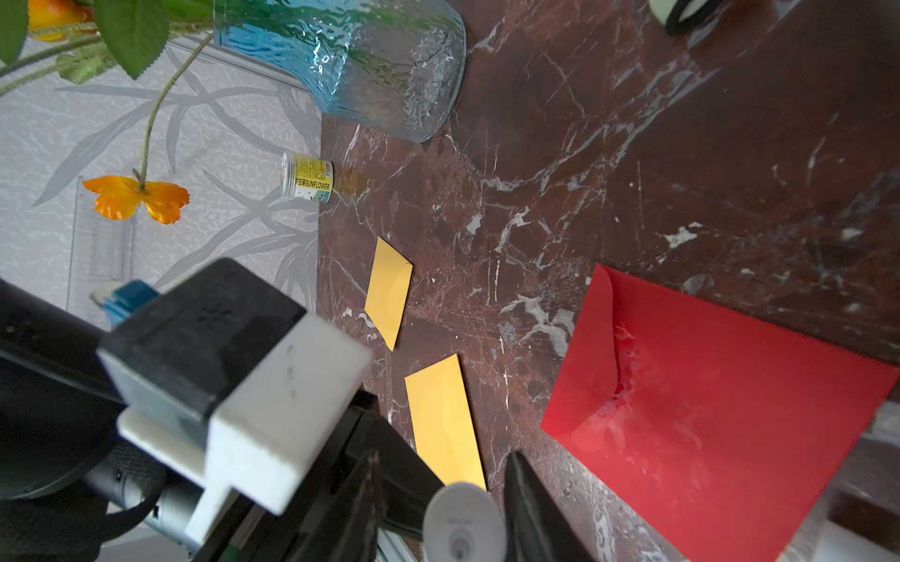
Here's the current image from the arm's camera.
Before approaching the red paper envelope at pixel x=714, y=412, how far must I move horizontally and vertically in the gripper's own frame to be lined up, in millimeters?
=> Right: 124 mm / down: 26 mm
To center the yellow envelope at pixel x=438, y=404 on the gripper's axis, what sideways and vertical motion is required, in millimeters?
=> Left: 2 mm / down: 156 mm
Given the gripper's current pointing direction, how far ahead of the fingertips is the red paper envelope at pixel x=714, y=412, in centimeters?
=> Approx. 4.2 cm
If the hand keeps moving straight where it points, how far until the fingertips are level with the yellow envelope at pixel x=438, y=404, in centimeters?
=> Approx. 17.1 cm
